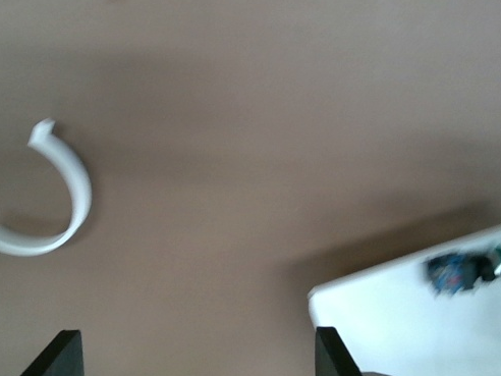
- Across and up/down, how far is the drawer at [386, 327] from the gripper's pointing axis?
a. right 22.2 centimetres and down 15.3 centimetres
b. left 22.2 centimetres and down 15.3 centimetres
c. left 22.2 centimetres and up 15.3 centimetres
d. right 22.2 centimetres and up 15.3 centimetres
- a
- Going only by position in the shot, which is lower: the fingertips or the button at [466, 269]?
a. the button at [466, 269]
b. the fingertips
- b
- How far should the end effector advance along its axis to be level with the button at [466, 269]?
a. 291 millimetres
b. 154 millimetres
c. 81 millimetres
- a
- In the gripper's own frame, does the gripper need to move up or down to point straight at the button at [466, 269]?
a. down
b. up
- a
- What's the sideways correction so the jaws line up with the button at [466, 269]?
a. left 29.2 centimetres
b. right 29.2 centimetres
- b
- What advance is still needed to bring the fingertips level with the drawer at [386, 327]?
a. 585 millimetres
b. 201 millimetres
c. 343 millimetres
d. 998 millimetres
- c
